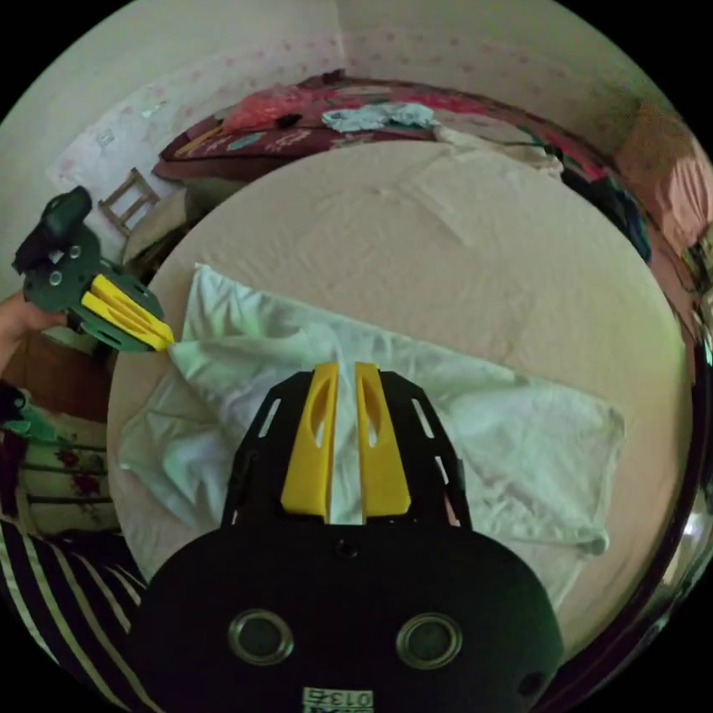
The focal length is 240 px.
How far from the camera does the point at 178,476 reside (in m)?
0.193

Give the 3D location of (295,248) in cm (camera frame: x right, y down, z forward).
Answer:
(-8.3, -15.1, 30.5)

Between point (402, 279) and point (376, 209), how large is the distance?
145 mm

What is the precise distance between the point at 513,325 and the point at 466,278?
78 mm

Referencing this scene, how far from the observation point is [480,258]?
0.272 meters

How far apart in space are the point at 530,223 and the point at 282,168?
50.8cm

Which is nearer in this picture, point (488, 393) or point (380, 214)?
point (488, 393)

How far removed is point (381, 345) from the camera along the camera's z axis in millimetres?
242

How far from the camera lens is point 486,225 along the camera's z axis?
0.297 metres

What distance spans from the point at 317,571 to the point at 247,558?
0.017 meters

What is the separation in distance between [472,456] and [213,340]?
307 mm

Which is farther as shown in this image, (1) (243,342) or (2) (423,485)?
(1) (243,342)

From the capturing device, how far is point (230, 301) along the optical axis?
0.263 meters

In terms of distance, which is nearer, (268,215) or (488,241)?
(488,241)

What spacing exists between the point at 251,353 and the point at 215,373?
4.9 centimetres

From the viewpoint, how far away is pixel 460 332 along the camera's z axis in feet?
0.782

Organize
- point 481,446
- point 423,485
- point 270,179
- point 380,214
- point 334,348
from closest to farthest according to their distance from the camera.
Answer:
point 423,485
point 481,446
point 334,348
point 380,214
point 270,179

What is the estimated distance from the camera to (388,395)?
0.314 feet

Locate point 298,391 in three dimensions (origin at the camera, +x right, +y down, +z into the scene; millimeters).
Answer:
(-24, 15, 96)

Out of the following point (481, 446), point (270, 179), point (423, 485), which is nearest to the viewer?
point (423, 485)

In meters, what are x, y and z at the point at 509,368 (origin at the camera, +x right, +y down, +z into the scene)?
(0.161, 0.011, 0.219)

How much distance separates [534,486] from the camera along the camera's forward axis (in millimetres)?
173

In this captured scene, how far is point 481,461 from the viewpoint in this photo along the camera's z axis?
0.627 feet
